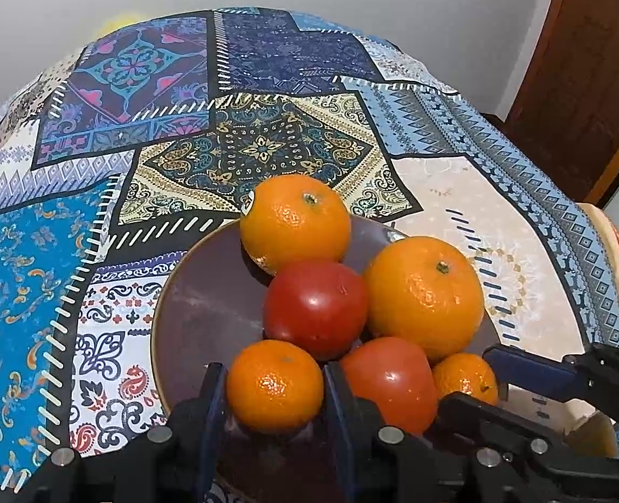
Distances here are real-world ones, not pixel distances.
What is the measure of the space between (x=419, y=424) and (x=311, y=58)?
418 mm

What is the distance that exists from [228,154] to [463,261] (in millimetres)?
213

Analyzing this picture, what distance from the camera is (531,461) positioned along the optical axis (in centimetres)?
7.3

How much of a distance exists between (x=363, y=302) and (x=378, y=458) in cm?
8.2

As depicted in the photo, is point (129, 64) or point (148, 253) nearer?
point (148, 253)

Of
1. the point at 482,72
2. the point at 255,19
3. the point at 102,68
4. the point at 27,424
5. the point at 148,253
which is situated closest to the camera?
the point at 27,424

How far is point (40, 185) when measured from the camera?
244 mm

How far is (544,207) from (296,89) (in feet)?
0.94

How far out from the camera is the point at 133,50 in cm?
33.0

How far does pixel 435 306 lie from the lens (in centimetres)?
14.4

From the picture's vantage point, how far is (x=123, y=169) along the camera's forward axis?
0.27 metres

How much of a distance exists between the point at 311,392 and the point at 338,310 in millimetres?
43

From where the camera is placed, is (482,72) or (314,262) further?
(482,72)

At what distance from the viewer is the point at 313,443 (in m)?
0.13

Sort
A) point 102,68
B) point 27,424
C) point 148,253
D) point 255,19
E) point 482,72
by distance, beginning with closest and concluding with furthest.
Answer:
point 27,424, point 148,253, point 102,68, point 255,19, point 482,72

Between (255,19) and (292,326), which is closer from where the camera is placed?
(292,326)

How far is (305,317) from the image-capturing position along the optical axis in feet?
0.45

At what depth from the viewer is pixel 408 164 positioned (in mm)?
304

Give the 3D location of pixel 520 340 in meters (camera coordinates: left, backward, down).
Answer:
(-0.148, -0.191, 0.056)

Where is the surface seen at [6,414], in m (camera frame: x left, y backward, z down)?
(0.156, -0.101, 0.080)

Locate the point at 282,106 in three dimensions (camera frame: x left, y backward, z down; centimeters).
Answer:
(2.5, -32.2, -15.2)

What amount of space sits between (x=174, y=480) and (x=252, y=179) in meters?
0.24

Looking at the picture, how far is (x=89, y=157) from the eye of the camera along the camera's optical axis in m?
0.27
